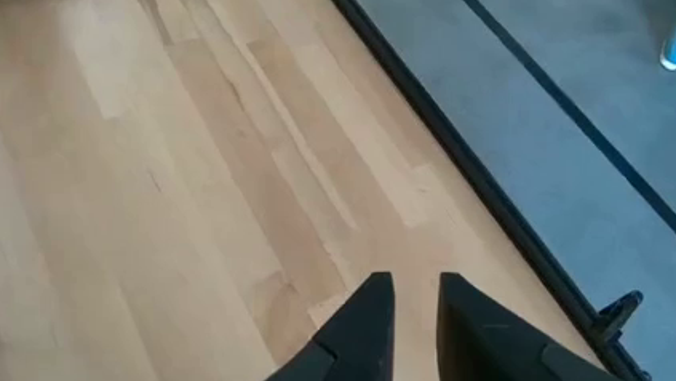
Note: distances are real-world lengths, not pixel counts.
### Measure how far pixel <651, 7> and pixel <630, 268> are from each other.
About 1.47m

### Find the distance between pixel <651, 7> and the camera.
About 2.37m

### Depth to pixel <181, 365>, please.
About 0.45m

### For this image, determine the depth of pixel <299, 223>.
About 0.55m

